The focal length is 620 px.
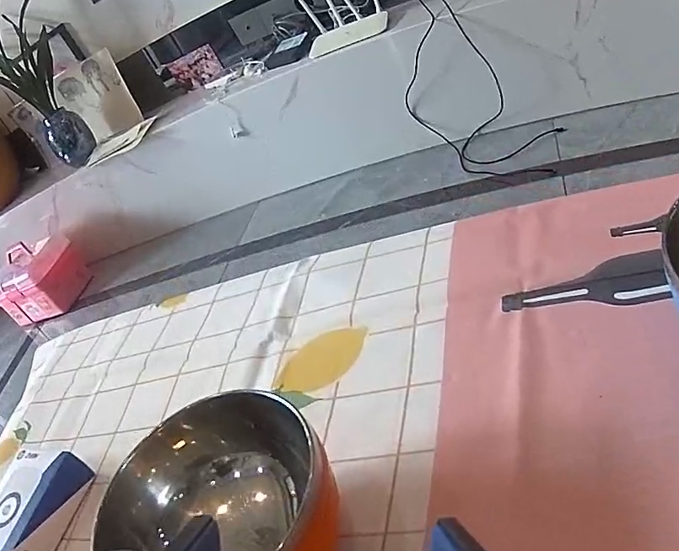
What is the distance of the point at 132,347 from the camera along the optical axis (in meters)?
0.544

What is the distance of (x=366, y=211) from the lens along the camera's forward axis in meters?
1.381

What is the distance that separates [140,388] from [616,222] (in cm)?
37.8

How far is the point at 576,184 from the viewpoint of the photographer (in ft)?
3.700

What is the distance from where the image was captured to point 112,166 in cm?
166.5

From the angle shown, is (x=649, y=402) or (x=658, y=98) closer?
(x=649, y=402)

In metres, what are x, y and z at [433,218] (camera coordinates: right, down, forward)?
(0.185, -0.115, 1.241)

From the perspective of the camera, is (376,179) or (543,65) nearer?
(543,65)

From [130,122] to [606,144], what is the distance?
4.210 ft

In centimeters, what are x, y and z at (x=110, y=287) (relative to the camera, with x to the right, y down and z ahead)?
(-64.7, 2.1, 171.5)

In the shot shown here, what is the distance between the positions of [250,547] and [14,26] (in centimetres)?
188.8

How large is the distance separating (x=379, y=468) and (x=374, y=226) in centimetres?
101.6

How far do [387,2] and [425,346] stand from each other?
4.199 ft

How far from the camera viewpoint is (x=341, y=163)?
5.063ft

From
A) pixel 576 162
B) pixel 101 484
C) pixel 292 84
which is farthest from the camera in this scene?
pixel 292 84

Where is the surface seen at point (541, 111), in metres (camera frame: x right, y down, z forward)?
(0.449, -0.379, 1.341)

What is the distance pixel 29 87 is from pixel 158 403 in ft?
5.185

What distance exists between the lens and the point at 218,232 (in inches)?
64.45

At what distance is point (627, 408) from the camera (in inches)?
11.16

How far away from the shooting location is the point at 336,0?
1.463 metres

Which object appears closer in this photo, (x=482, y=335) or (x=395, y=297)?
(x=482, y=335)

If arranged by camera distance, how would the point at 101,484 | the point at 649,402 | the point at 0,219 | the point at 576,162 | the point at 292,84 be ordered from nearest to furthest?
1. the point at 649,402
2. the point at 101,484
3. the point at 576,162
4. the point at 292,84
5. the point at 0,219

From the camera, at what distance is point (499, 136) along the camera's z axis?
1.384 metres
